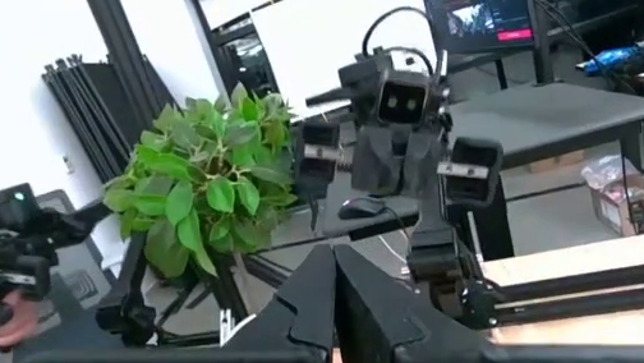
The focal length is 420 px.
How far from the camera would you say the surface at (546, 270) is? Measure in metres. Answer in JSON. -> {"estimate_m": 0.73}
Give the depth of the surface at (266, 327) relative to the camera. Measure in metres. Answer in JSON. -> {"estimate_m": 0.06}
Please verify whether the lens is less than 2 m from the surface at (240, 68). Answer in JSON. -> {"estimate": false}
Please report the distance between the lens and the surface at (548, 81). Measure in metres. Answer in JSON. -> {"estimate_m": 1.40}
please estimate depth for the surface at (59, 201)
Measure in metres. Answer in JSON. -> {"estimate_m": 1.88}
